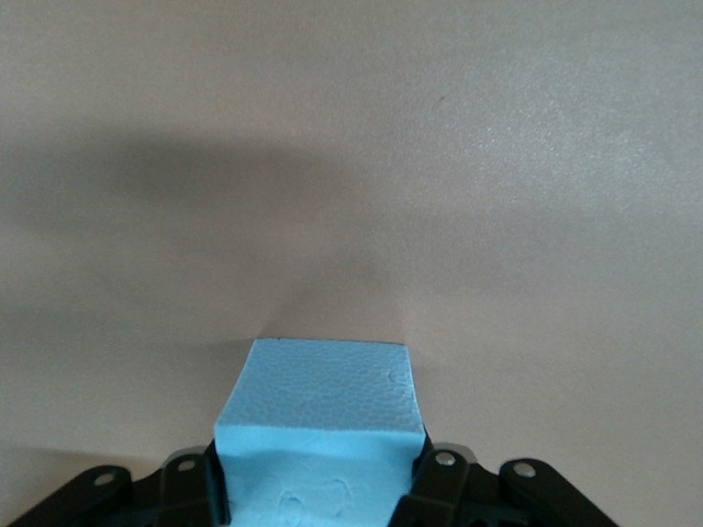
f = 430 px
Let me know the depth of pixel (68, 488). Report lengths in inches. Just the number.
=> 4.0
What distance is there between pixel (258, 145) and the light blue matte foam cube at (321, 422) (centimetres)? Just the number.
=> 9.5
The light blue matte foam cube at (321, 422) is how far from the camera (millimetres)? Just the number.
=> 125
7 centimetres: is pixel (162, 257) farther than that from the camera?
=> yes
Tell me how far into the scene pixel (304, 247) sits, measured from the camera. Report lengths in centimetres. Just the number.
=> 15.9
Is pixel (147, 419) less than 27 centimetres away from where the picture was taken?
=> yes
